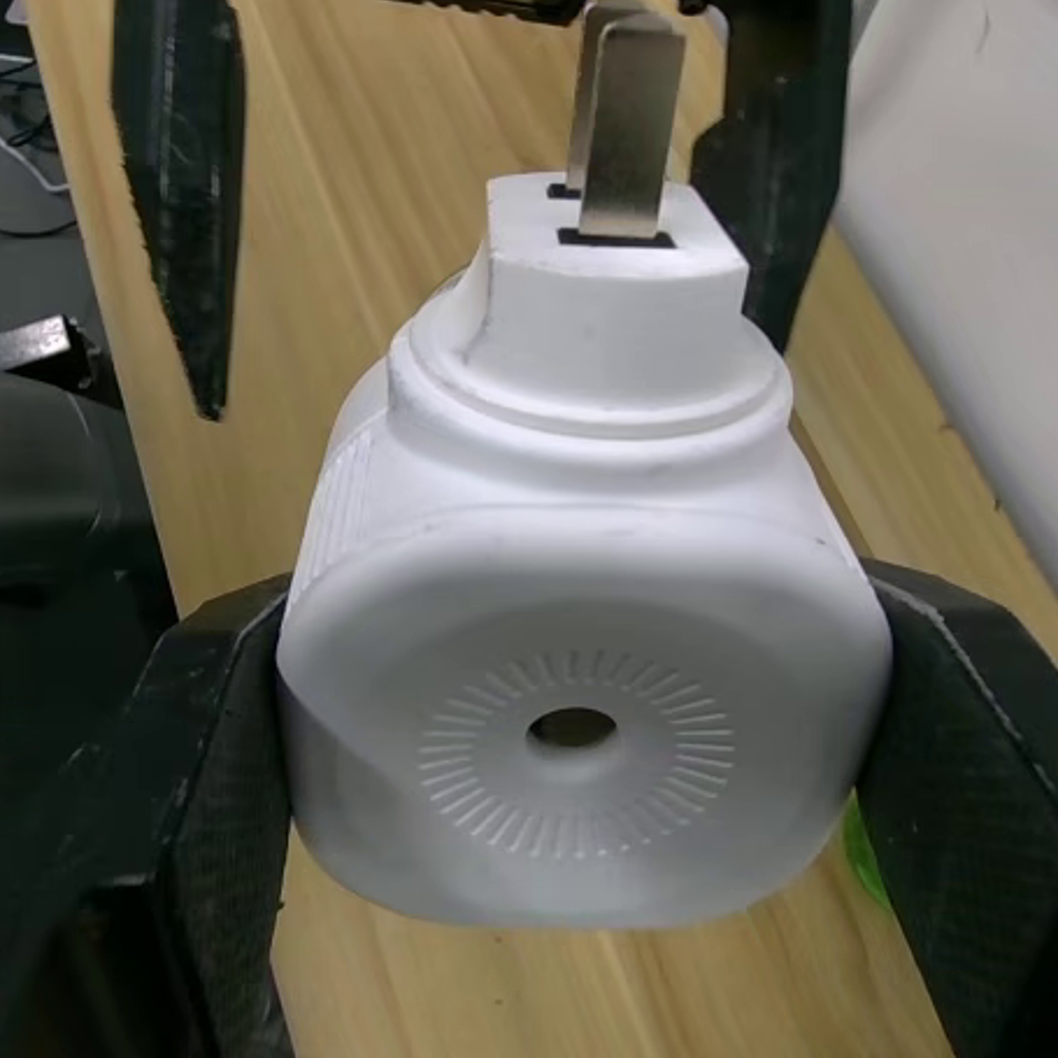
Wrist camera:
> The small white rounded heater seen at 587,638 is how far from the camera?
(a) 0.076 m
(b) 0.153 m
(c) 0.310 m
a
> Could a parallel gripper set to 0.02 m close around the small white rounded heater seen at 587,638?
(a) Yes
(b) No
b
